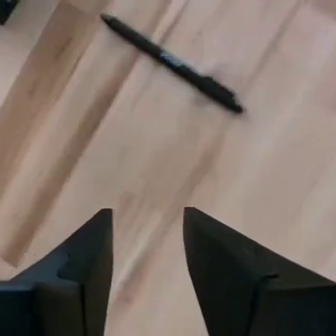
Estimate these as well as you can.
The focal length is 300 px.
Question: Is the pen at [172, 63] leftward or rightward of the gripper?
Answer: right

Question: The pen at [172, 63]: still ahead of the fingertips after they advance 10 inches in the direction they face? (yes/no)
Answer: no

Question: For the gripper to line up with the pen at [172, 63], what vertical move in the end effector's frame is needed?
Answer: 2.1 inches up

